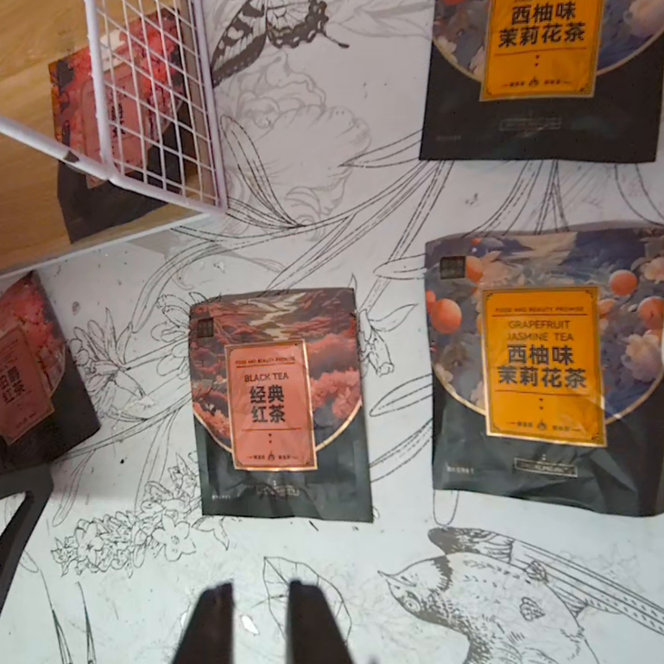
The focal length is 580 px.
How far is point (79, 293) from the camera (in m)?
0.302
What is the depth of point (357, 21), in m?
0.244
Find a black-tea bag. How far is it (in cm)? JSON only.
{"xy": [281, 402], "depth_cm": 24.8}
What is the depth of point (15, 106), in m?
0.307
